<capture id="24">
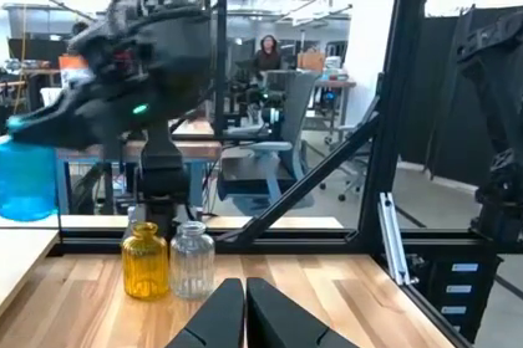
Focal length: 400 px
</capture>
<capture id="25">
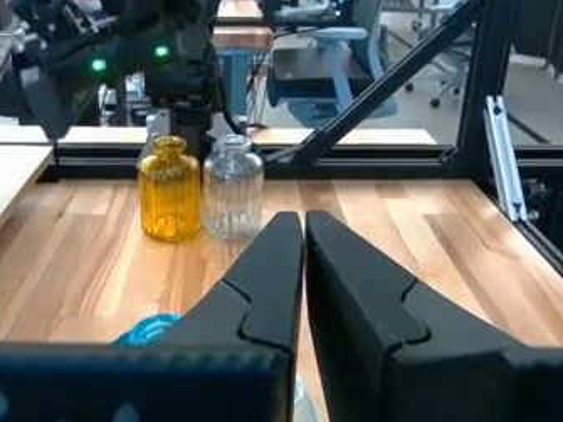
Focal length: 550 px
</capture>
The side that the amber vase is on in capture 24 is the left.
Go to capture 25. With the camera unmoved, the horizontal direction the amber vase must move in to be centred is right.
